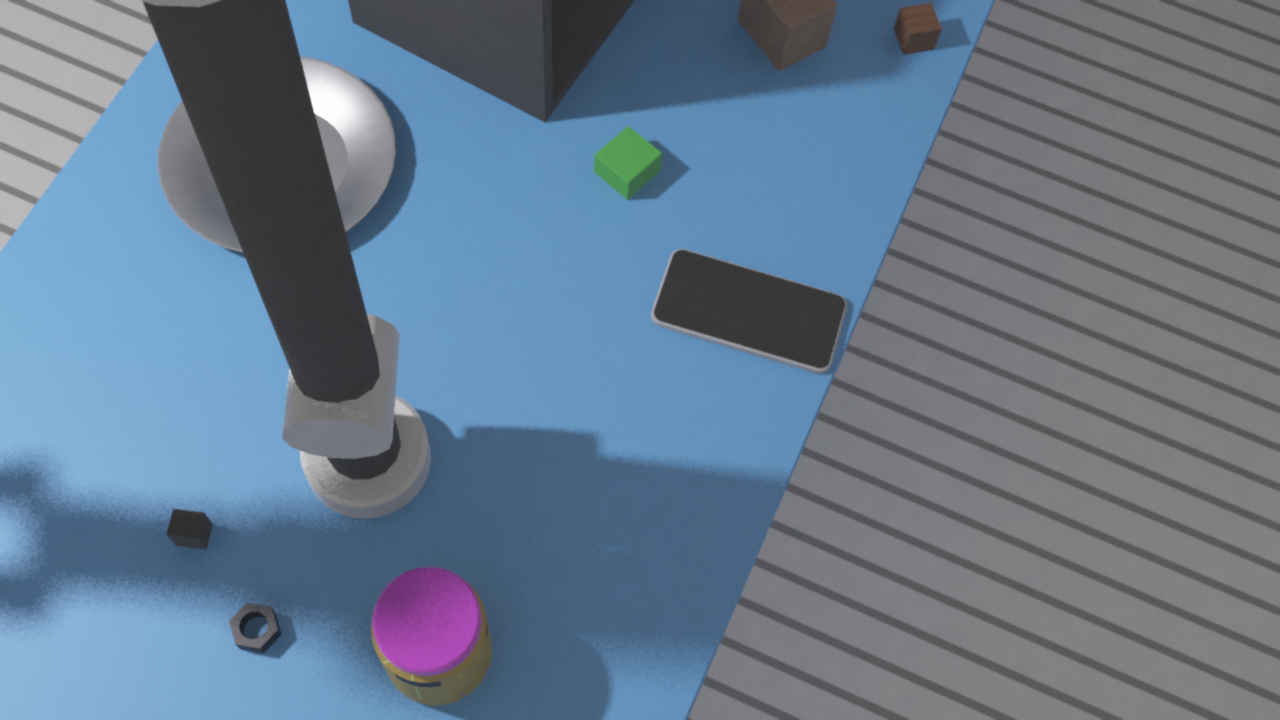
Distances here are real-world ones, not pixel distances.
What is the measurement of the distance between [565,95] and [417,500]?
402 millimetres

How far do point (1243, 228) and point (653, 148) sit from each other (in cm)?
132.8

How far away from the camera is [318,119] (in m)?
1.261

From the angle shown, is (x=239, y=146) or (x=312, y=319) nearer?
(x=239, y=146)

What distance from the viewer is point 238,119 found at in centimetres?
65.0

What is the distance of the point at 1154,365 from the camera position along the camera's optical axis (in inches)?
82.28

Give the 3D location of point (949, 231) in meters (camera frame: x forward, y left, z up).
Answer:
(2.168, -0.471, 0.196)

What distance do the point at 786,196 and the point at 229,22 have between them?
72.9 centimetres

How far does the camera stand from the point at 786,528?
1.959 meters

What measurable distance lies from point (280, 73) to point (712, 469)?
59.3 centimetres

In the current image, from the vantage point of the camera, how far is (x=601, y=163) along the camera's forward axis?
4.043 ft

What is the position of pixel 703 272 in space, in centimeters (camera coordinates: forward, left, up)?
(121.1, -5.4, 7.4)

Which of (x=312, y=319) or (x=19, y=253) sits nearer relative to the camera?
(x=312, y=319)

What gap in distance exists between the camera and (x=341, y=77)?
1263 mm

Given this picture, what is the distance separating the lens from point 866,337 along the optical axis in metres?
2.086

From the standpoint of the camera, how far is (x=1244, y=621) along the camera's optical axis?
193.5 cm

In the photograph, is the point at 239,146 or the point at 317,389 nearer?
the point at 239,146

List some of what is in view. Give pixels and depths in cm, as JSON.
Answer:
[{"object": "block", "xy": [627, 162], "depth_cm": 122.9}]
